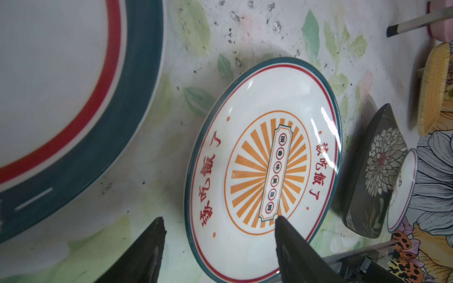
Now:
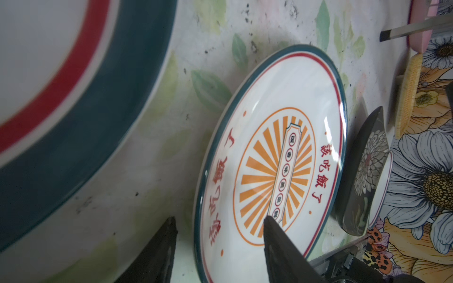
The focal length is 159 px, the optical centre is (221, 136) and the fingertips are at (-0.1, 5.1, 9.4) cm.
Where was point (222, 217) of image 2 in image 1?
[213, 205]
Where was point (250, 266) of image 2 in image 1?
[244, 251]
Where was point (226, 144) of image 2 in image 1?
[212, 144]
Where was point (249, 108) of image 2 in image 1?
[232, 113]
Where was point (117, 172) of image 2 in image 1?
[129, 165]
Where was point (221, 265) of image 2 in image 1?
[214, 245]
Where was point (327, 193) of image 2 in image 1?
[325, 191]
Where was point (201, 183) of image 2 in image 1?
[188, 175]
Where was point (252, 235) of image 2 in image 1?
[245, 225]
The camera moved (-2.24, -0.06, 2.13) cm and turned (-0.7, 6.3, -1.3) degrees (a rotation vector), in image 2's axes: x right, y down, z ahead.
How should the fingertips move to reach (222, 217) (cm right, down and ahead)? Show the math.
Match in image 1: (213, 205)
Lens distortion: small
Corrected for the turn = (213, 205) rotated by (0.7, -6.3, 1.3) degrees = (194, 203)
Disparity in x = 194 - 222 = -28 px
Pixels from centre = 194 - 221 = -27 px
Depth = (focal length × move right - pixels from centre × move ahead) / disparity = (159 × (-2.24) - (-27) × 2.13) / (-28) = (-356.16 - (-57.51)) / (-28) = -298.65 / (-28) = 10.7 cm
Right of the camera ≈ 0.1 cm
Down from the camera ≈ 5.1 cm
From the fingertips = (right, down, depth) - fingertips = (0.1, 5.1, 10.7) - (-0.1, 5.1, 9.4) = (0.2, 0.0, 1.3) cm
Between the fingers? maybe
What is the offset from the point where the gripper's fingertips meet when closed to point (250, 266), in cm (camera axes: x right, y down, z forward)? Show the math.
Match in image 1: (244, 251)
Lens distortion: small
Corrected for the turn = (244, 251) rotated by (0.7, -6.3, 1.3) degrees = (224, 247)
Disparity in x = 224 - 250 = -26 px
Pixels from centre = 224 - 221 = 3 px
Depth = (focal length × move right - pixels from centre × move ahead) / disparity = (159 × (-2.24) - 3 × 2.13) / (-26) = (-356.16 - 6.39) / (-26) = -362.55 / (-26) = 13.9 cm
Right of the camera ≈ 2.6 cm
Down from the camera ≈ 10.6 cm
From the fingertips = (right, down, depth) - fingertips = (2.6, 10.6, 13.9) - (-0.1, 5.1, 9.4) = (2.7, 5.5, 4.5) cm
Between the fingers? no
